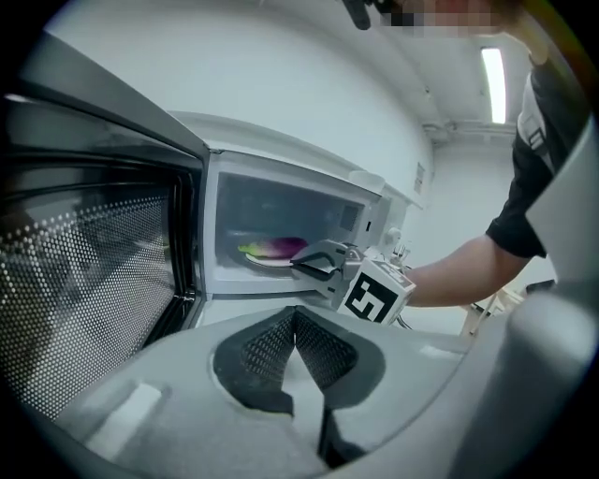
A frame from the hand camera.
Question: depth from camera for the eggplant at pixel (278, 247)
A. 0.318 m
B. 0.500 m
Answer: A

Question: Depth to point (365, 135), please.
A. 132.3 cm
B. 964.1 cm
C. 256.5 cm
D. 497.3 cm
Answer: A

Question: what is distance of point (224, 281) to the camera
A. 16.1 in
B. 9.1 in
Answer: B

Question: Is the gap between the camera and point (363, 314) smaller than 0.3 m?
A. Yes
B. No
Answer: A

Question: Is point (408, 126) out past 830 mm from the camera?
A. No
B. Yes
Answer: B

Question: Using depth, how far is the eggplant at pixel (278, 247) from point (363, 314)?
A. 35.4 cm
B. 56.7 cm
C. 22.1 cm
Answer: C

